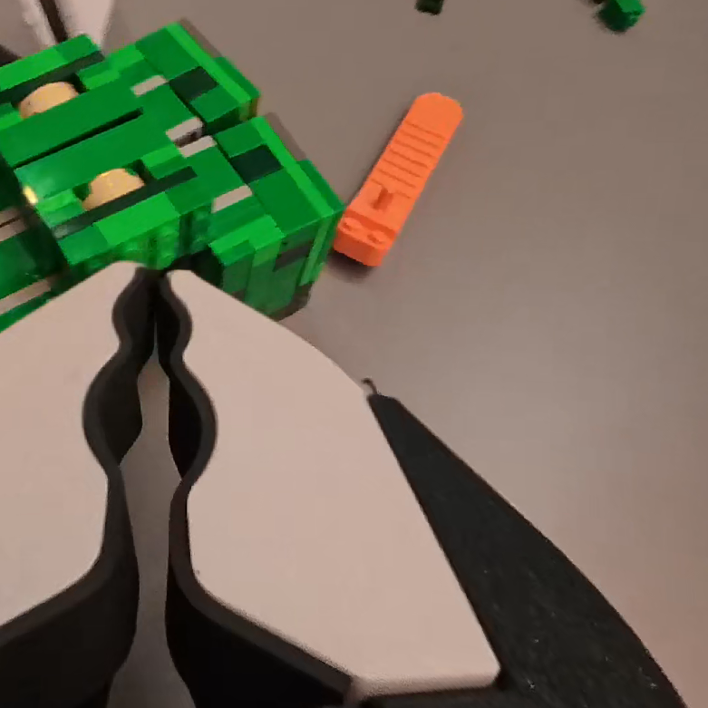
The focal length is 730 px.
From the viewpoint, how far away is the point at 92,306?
0.10 m

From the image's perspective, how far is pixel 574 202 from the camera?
0.823 feet

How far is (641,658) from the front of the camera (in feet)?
0.25

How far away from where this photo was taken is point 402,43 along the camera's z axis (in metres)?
0.27
